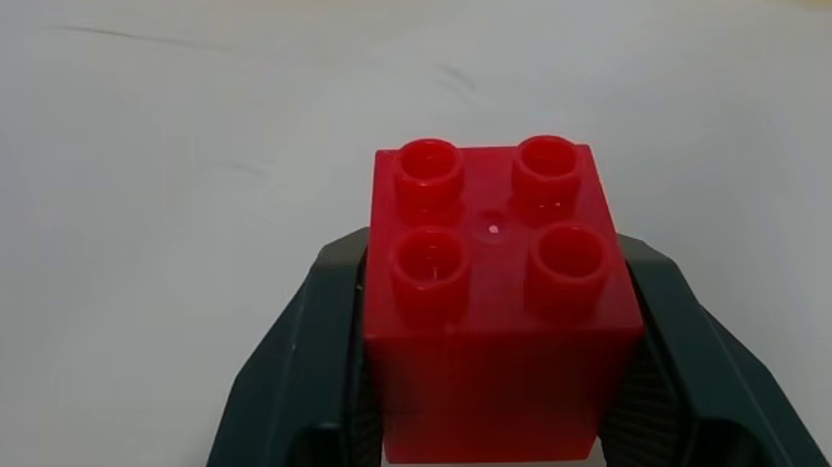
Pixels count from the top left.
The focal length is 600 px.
The breadth of the red cube is about 3.0 centimeters.
The estimate for the length of the red cube is 4.3 centimeters.
Measured from the camera, the red cube is 6.4 centimeters away.
